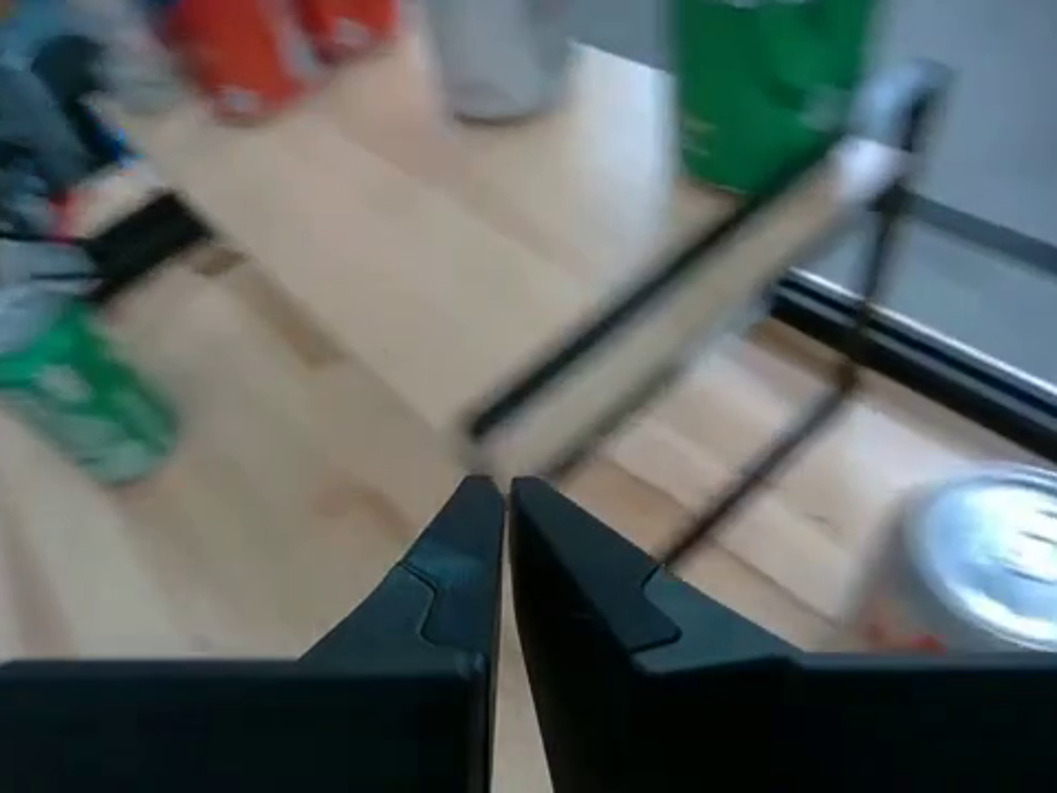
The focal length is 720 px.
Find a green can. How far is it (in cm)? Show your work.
Location: (25, 340)
Endpoints: (31, 422), (100, 333)
Size in pixels = √((100 − 31)² + (422 − 333)²) = 113 px
Real size ≈ 5.9 cm
Depth = focal length × real size ÷ size in pixels = 720 × 5.9 ÷ 113 = 37.6 cm
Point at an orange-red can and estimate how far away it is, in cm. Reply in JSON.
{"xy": [241, 42], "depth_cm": 34.6}
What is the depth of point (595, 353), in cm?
19.1
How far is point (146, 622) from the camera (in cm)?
37.6
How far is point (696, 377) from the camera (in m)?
0.391
